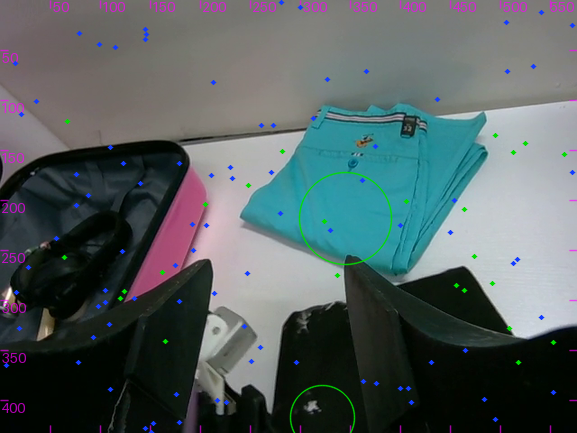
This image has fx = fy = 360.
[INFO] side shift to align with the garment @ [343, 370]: right: 6.1 centimetres
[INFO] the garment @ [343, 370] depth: 37.4 centimetres
